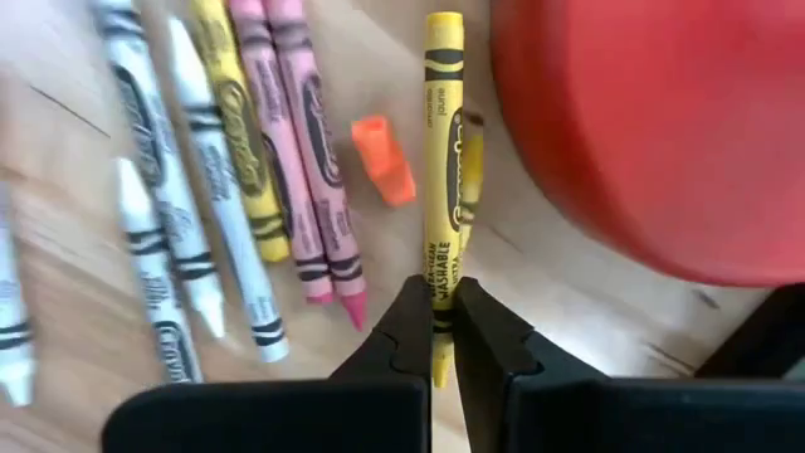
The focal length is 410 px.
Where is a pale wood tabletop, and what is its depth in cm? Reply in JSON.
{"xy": [76, 76], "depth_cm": 10.1}
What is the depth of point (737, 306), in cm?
14.0
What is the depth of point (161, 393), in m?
0.03
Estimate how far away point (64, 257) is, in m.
0.11
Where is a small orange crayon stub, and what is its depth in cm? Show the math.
Pixel: (383, 159)
Endpoints: (364, 118), (404, 203)
Apparent span = √((404 - 364)² + (203 - 118)²) = 94 px
Physical span ≈ 2.6 cm
Distance = focal length · physical span / apparent span = 410 · 2.6 / 94 = 11.3 cm
